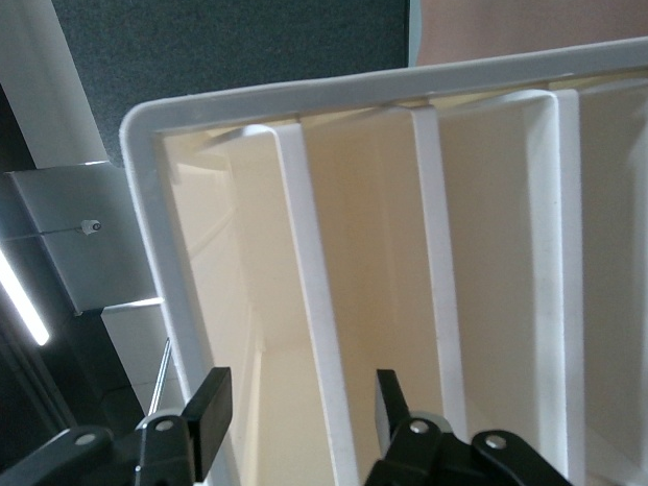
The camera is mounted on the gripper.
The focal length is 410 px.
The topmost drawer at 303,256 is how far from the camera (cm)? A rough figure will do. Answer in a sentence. Looking through the camera, the topmost drawer at 303,256 is about 18 centimetres away.
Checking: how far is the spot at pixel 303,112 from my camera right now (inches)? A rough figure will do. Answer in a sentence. From the lens, the spot at pixel 303,112 is about 7 inches away.
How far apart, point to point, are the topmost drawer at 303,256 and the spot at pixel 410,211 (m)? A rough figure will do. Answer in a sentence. The segment joining the topmost drawer at 303,256 and the spot at pixel 410,211 has a length of 0.07 metres.
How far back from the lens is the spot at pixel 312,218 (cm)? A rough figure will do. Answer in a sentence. The camera is separated from the spot at pixel 312,218 by 18 centimetres.
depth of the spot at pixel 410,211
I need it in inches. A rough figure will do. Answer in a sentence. The range from the camera to the spot at pixel 410,211 is 9 inches.
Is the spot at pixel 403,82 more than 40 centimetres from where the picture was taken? Nope.
